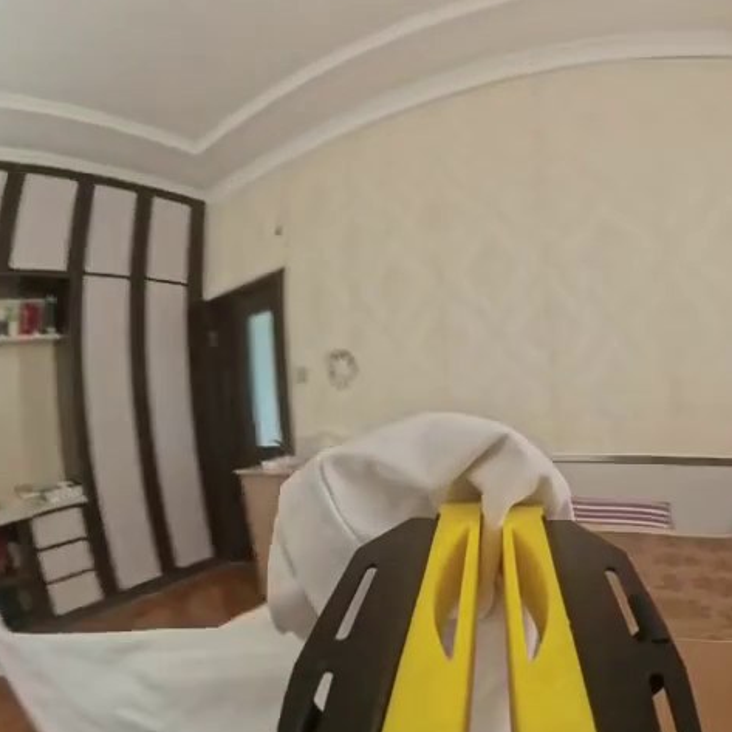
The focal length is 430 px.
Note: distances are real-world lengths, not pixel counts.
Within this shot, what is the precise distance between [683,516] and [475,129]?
2459 millimetres

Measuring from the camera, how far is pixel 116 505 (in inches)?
114.80

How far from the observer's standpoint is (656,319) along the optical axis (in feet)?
5.84

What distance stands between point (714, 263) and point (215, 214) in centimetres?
382.7

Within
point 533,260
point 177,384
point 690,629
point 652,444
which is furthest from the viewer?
point 177,384

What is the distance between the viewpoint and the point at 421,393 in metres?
2.52

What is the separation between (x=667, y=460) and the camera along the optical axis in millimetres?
1655

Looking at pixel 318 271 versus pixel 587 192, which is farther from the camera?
pixel 318 271

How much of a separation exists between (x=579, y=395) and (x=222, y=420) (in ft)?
9.08

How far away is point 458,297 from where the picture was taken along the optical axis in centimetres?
243.1

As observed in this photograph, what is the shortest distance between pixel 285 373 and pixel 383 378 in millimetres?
872

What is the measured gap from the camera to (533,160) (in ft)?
7.36

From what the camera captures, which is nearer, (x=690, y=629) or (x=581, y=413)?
(x=690, y=629)

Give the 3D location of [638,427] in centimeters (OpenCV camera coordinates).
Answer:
(127.6, 23.1, 177.1)

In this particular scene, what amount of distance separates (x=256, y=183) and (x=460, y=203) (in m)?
1.95

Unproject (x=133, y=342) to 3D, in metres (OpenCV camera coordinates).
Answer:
(-1.786, -0.273, 3.255)

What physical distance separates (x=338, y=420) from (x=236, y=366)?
1.15 metres

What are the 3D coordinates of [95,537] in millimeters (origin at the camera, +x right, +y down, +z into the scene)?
(-2029, 1040, 2740)

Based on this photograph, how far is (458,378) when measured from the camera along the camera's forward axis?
7.816 feet

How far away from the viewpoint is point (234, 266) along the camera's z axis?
368.4 cm

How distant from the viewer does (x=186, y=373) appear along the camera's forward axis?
356.3 cm

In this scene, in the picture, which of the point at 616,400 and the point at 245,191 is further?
the point at 245,191

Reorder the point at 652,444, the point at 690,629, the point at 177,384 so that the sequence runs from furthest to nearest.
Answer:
the point at 177,384 > the point at 652,444 > the point at 690,629
